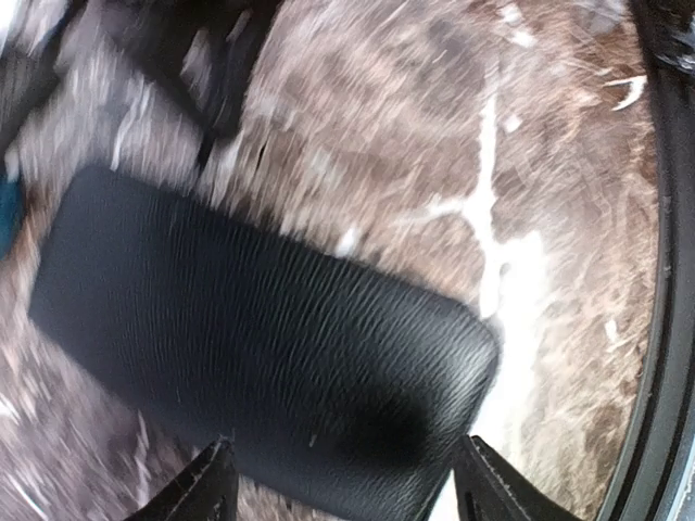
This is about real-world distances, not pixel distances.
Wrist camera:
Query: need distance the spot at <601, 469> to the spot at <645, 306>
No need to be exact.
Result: 9 cm
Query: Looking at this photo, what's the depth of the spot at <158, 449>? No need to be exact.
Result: 16 cm
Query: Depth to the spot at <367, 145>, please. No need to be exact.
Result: 19 cm
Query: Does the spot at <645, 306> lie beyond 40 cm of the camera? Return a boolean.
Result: False
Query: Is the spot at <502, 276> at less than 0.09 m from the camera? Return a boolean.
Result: False
